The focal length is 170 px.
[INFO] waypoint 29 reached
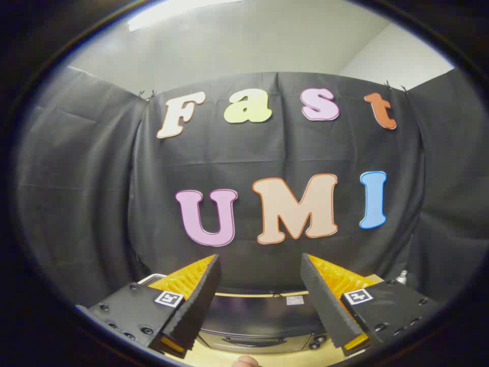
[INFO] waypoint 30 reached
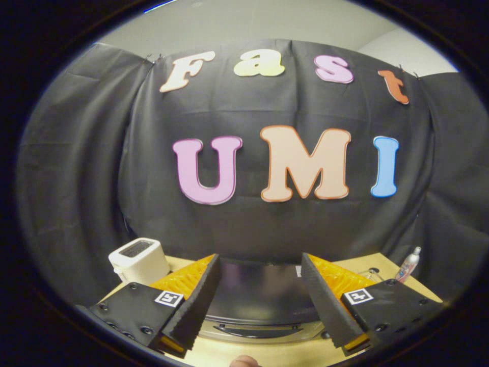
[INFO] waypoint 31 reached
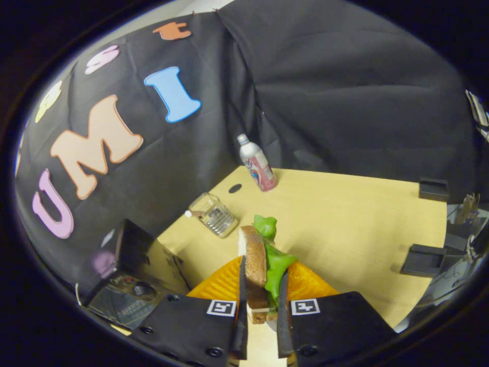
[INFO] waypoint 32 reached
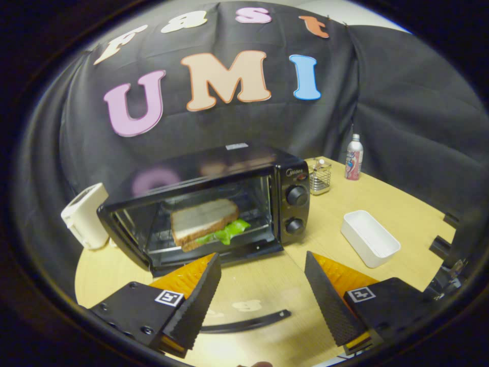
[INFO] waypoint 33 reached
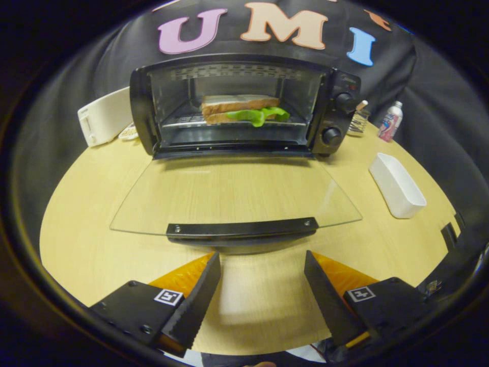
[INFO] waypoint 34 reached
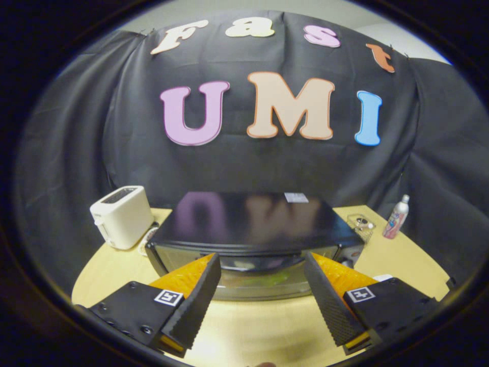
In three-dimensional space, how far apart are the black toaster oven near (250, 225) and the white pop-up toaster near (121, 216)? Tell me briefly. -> 36.4 centimeters
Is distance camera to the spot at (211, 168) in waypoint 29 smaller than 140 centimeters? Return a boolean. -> true
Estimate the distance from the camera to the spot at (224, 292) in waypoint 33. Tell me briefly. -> Roughly 11.9 centimeters.
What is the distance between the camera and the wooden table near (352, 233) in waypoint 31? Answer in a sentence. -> I'd estimate 23.6 centimeters.
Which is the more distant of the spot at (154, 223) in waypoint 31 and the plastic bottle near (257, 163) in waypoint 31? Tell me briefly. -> Looks like the spot at (154, 223) in waypoint 31.
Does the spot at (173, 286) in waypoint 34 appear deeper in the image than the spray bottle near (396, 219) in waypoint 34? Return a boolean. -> false
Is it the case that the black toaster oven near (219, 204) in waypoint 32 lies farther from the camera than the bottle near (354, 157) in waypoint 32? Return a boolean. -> false
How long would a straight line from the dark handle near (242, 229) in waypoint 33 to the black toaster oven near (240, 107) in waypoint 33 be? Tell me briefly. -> Roughly 16.3 centimeters.
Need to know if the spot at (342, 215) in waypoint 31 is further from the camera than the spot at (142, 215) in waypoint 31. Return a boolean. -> false
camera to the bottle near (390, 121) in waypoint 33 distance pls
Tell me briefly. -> Roughly 34.2 centimeters from the viewpoint.
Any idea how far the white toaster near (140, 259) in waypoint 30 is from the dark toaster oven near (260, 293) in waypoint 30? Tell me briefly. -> Around 36.5 centimeters, point to point.
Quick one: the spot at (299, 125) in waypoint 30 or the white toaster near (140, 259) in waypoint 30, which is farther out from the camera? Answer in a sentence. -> That's the spot at (299, 125) in waypoint 30.
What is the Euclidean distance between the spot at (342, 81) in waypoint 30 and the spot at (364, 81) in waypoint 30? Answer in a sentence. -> I'd say 14.6 centimeters.
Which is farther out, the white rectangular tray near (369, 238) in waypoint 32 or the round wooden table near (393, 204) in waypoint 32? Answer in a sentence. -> It's the round wooden table.
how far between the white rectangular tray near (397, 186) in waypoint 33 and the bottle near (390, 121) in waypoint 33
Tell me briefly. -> approx 37.8 centimeters
